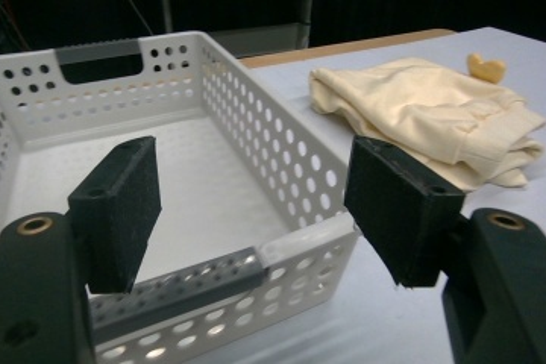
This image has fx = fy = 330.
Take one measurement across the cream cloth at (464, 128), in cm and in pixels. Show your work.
True size: about 18.3 cm
Edges: (357, 70), (529, 163)
Size in pixels = sqrt((529 - 357)^2 + (163 - 70)^2) = 196 px
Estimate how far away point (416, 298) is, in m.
0.192
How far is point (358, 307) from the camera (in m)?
0.188
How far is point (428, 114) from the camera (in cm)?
27.7
